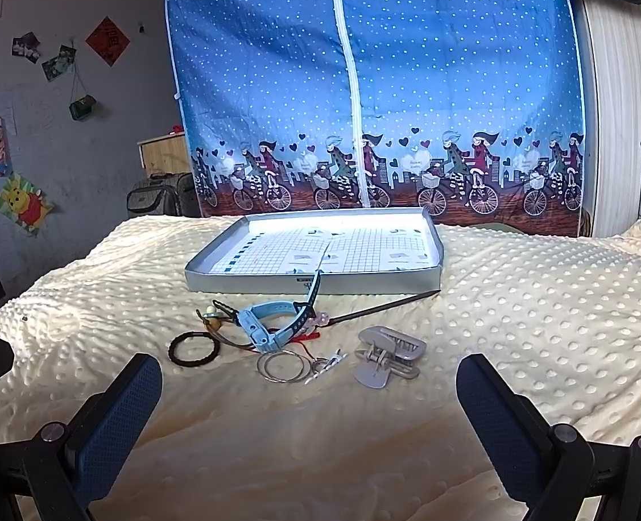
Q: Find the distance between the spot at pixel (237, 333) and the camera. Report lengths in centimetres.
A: About 38.0 cm
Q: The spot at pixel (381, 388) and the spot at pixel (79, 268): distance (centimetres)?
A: About 69.0 cm
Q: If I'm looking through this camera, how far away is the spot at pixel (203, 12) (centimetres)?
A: About 109.5 cm
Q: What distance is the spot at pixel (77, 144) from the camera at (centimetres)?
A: About 187.7 cm
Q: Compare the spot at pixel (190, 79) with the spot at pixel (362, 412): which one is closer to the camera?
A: The spot at pixel (362, 412)
